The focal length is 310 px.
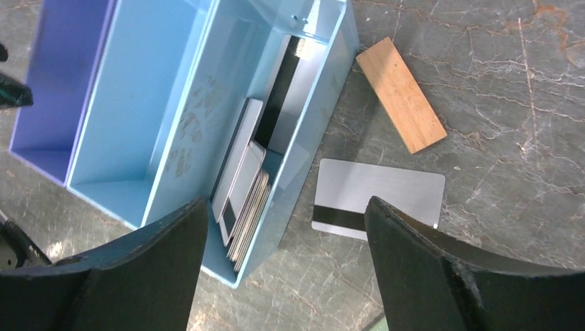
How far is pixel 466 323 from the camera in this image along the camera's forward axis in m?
0.065

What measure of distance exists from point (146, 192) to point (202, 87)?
115 mm

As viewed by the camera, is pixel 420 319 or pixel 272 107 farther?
pixel 272 107

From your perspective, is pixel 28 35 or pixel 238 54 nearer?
pixel 238 54

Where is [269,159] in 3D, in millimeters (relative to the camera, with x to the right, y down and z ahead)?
(-17, -5, 238)

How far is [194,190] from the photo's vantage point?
227 millimetres

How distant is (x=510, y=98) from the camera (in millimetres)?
192

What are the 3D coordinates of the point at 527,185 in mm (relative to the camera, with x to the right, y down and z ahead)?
(143, 12, 189)

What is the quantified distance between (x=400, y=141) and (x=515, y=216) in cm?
8.3

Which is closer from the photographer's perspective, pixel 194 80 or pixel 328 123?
pixel 194 80

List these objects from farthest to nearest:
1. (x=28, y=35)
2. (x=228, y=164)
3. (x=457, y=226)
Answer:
(x=28, y=35) > (x=228, y=164) > (x=457, y=226)

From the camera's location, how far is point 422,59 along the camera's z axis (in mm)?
209

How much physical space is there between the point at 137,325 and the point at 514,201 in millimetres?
211

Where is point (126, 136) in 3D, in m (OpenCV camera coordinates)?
(-0.131, -0.023, 0.243)

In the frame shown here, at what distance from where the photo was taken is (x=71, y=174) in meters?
0.214

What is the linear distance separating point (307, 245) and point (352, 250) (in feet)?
0.110

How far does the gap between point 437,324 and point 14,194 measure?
45.2 centimetres

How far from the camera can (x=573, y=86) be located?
182mm

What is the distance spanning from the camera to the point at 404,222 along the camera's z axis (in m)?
0.108

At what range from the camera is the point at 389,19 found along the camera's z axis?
0.707 feet

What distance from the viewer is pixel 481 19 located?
197 mm

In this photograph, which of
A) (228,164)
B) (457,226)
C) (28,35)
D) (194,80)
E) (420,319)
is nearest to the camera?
(420,319)

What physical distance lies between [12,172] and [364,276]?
0.405 meters
